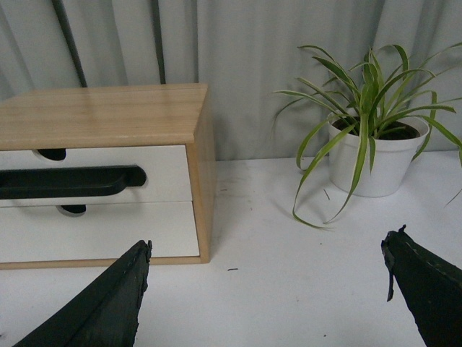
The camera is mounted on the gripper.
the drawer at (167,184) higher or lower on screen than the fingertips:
higher
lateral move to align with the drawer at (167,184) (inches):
left: 3.5
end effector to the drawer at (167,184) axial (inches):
8.9
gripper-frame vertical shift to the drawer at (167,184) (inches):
down: 4.6
